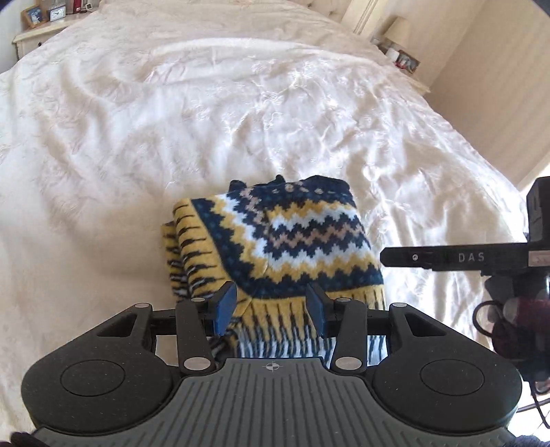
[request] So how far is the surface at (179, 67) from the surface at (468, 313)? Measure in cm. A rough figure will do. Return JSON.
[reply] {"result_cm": 71}
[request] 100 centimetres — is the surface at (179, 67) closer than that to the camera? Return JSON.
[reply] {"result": true}
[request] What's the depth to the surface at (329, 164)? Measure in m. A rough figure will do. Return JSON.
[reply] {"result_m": 0.39}
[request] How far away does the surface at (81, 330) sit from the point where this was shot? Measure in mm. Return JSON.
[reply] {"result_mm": 171}
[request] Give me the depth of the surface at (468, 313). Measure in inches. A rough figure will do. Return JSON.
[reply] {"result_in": 12}
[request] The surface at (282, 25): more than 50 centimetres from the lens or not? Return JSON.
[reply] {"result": true}
